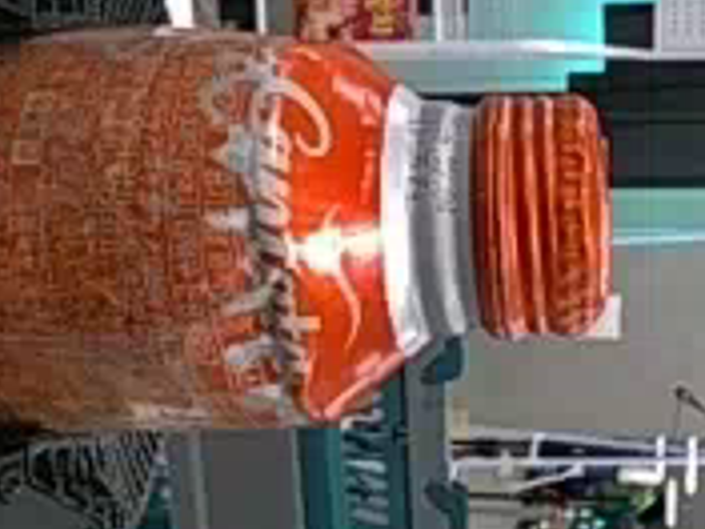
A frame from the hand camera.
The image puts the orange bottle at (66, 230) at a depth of 5.2 in.
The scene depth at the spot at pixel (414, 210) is 5.3 in.
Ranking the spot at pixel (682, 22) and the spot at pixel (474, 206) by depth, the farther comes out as the spot at pixel (682, 22).
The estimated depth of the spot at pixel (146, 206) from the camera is 5.1 in.
